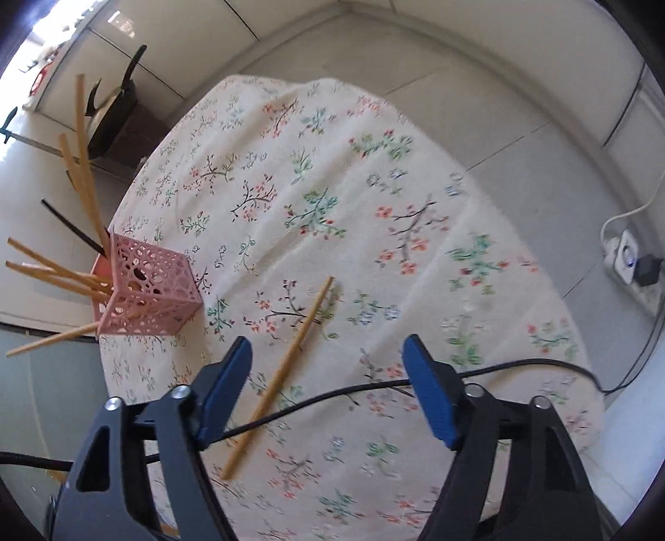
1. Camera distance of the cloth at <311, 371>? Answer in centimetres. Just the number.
18.1
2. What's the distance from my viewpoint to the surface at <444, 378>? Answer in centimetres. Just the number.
7.6
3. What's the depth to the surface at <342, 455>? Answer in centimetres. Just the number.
15.8
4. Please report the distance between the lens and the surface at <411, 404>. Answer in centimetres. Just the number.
15.0
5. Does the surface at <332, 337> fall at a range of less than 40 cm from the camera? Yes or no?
yes
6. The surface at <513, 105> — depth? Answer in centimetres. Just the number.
38.3
